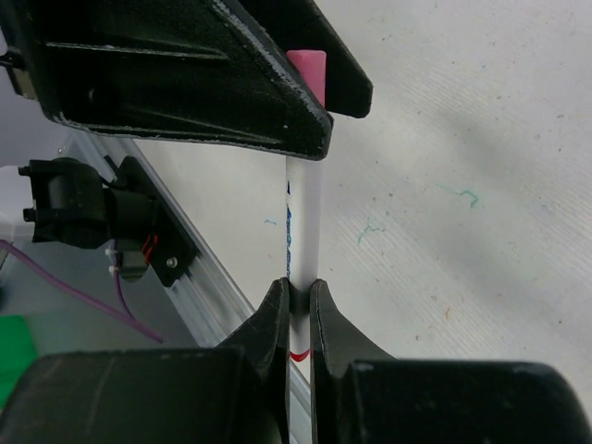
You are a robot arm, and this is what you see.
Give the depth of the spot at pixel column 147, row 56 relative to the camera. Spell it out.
Ten centimetres
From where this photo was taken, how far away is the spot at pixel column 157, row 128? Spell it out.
Eleven centimetres
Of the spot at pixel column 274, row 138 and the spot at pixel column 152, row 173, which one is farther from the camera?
The spot at pixel column 152, row 173
